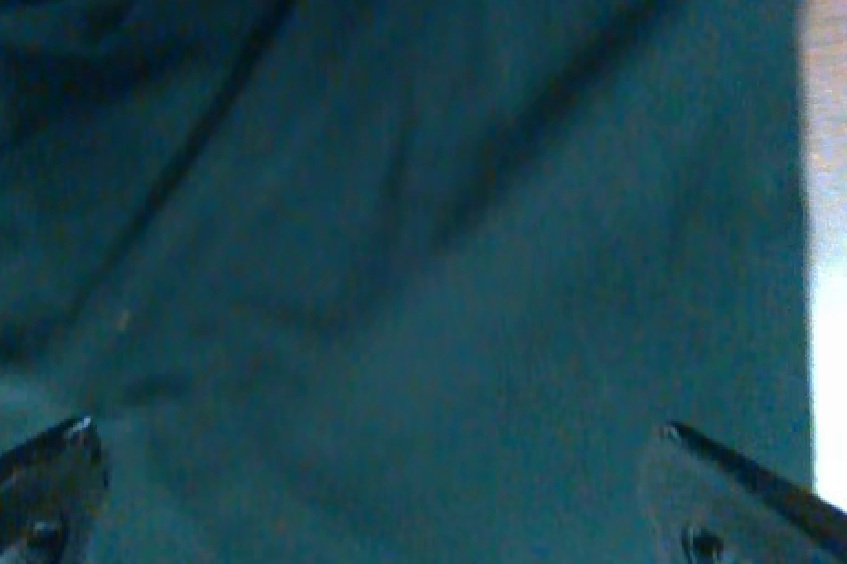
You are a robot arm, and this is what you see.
**Question:** Fingertips to the black T-shirt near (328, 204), what's the distance (metres)?
**Answer:** 0.174

